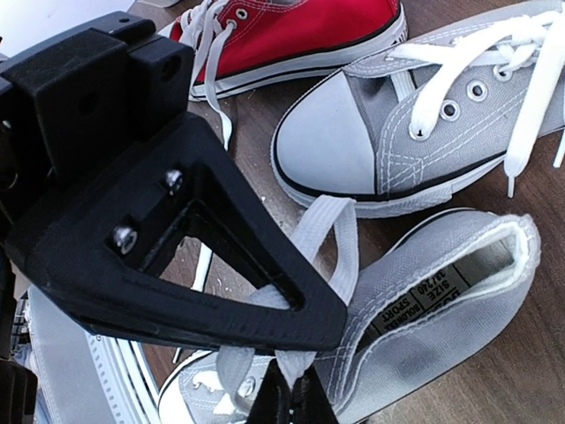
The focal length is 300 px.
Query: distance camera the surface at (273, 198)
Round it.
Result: 0.20 meters
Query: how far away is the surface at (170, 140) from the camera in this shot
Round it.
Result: 0.08 meters
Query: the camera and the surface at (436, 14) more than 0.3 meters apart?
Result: No
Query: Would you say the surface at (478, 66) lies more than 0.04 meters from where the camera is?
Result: Yes
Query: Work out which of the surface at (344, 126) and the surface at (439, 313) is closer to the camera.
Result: The surface at (439, 313)
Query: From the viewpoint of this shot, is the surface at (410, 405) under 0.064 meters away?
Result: No
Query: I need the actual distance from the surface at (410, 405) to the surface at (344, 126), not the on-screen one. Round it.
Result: 0.15 meters
